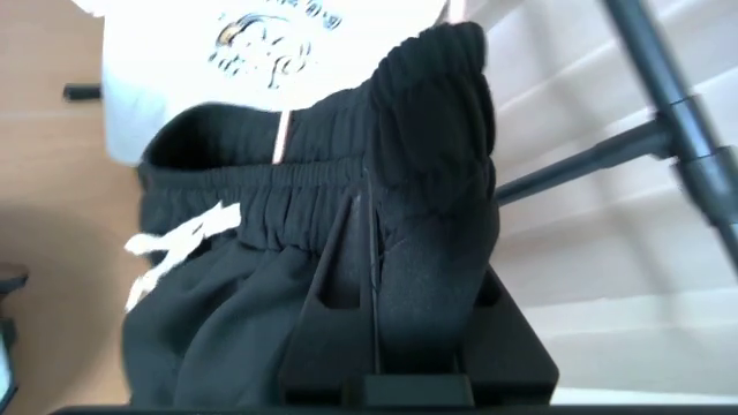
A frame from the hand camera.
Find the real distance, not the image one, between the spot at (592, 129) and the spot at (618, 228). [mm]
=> 225
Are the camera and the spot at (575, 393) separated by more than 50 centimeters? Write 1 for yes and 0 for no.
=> 1
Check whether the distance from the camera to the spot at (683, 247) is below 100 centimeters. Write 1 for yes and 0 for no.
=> 1
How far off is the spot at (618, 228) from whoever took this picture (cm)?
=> 74
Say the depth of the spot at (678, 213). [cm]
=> 68
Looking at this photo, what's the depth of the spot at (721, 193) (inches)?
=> 12
